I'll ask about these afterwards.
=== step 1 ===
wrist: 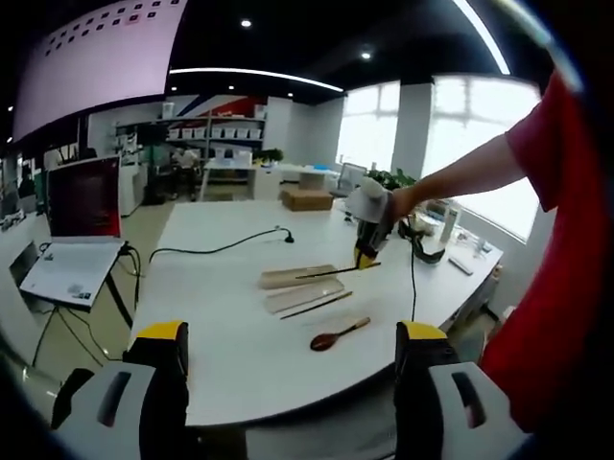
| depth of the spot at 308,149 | 6.38 m. |
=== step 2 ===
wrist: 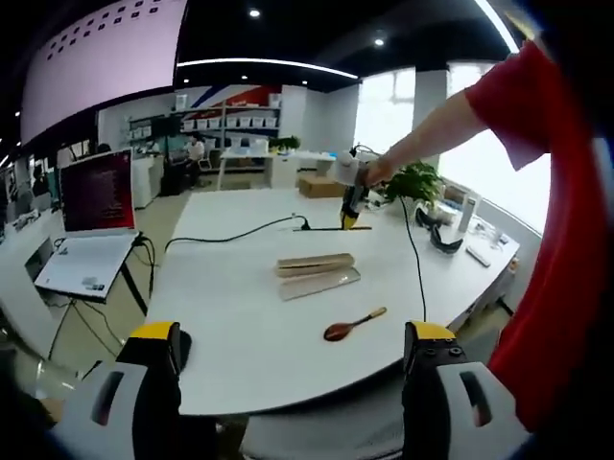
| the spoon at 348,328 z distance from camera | 0.40 m. |
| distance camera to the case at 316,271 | 0.58 m. |
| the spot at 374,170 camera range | 0.43 m. |
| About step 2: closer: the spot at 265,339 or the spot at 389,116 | The spot at 265,339. |
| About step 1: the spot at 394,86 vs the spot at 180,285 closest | The spot at 180,285. |
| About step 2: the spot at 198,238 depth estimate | 0.68 m. |
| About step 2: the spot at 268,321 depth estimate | 0.41 m. |
